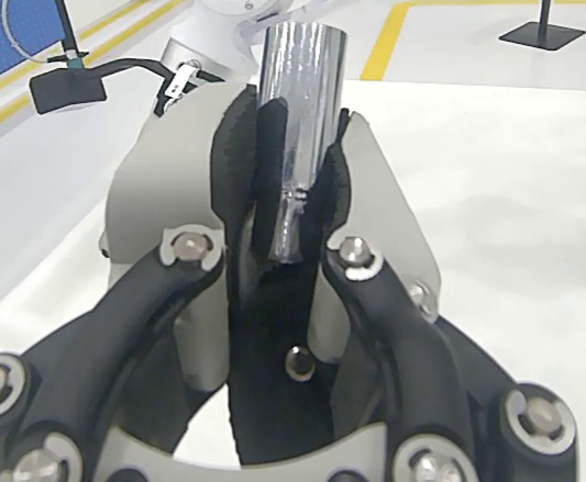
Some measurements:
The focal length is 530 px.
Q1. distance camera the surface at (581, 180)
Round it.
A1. about 23 in

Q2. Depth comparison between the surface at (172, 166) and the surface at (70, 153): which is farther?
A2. the surface at (70, 153)

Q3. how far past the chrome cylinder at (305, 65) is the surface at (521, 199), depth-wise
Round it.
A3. about 18 in

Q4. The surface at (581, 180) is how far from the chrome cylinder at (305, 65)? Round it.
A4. about 22 in

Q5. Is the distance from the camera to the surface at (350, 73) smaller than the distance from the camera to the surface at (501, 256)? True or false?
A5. false

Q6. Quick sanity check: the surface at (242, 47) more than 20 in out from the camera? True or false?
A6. false

